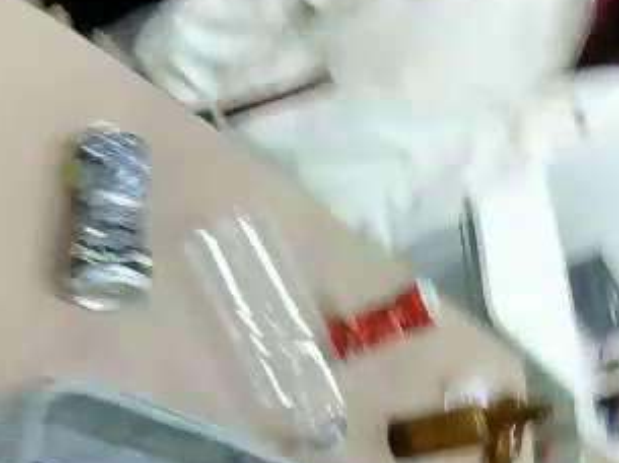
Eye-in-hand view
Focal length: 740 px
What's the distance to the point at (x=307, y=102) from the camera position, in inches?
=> About 34.4 inches.
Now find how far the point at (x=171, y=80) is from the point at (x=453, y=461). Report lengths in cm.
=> About 62.2 centimetres.
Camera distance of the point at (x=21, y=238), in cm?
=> About 50.0 centimetres.
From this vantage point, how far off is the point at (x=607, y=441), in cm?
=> About 217.3 centimetres.
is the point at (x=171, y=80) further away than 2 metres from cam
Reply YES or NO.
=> NO.
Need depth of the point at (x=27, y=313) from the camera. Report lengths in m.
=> About 0.481 metres.
